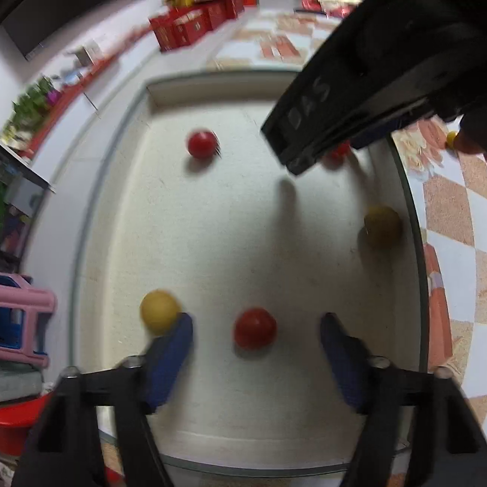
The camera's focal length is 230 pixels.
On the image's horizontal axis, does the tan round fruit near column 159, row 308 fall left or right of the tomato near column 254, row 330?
left
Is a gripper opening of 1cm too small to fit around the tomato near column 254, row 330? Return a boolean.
true
